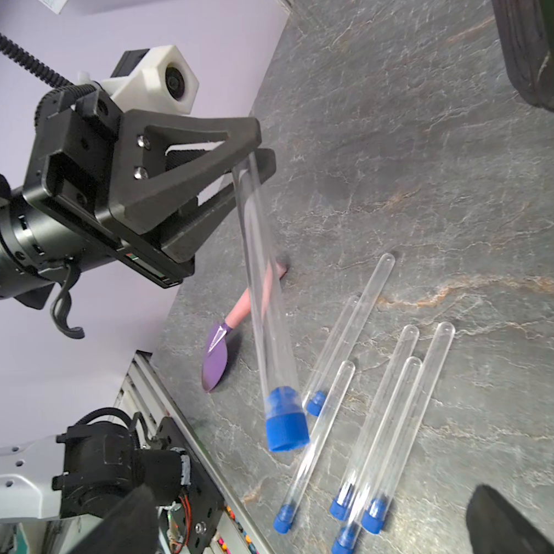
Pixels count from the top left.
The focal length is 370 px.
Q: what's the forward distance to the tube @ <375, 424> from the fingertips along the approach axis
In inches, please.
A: ~6.8 inches
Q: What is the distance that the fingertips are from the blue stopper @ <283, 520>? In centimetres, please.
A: ~28.1 centimetres
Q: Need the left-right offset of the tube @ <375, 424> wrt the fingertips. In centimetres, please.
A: Right by 5.3 centimetres
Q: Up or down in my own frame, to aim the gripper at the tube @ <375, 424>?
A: Down
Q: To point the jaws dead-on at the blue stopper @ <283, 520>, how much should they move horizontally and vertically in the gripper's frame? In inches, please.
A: Left by 1.0 inches and down by 9.1 inches
